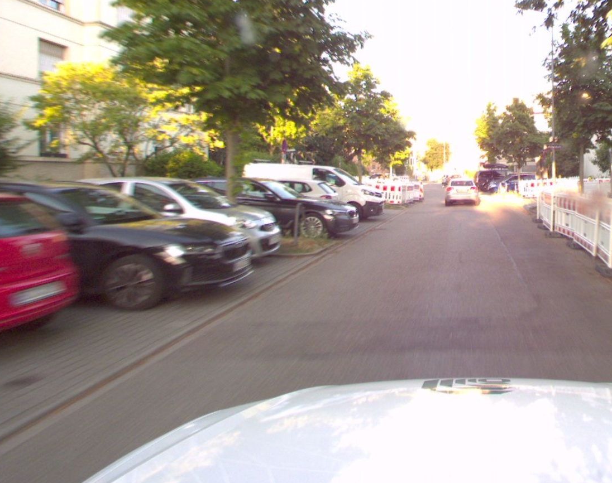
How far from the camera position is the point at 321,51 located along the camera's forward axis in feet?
43.3

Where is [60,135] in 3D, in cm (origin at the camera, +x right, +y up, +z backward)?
(-978, 459, -2622)

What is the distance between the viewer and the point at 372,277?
8365mm

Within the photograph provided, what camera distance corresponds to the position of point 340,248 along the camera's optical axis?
40.5ft

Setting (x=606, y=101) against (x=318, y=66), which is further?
(x=606, y=101)

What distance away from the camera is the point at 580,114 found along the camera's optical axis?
795 inches

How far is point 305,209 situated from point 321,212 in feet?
1.78

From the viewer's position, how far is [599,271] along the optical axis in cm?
767

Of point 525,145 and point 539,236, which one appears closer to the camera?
point 539,236

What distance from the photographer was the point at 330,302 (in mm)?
6957

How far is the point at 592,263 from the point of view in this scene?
851 centimetres

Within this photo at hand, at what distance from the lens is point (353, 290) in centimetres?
748

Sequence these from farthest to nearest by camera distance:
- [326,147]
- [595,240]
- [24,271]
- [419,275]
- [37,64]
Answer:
[326,147], [37,64], [595,240], [419,275], [24,271]

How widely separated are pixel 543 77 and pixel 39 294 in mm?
20961

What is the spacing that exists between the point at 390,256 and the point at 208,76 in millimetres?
4541

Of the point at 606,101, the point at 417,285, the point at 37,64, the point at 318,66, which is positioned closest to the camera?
the point at 417,285

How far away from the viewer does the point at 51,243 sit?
600cm

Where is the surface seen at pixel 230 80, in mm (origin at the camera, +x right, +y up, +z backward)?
(-1334, 3064, -10935)

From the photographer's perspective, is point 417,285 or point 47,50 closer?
point 417,285

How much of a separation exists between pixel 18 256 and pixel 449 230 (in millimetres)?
11119

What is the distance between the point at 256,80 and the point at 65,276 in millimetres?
6179

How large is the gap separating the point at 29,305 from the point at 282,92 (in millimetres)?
7676

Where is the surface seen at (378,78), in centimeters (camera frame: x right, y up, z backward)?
(358, 781, -2593)
